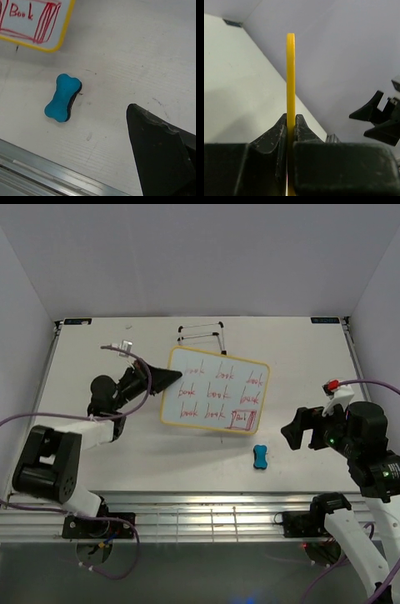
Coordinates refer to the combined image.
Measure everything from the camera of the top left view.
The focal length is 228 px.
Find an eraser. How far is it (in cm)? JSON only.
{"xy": [62, 96], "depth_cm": 35.1}
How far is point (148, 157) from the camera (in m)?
0.111
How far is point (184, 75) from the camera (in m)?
0.333
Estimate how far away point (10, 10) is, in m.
0.267
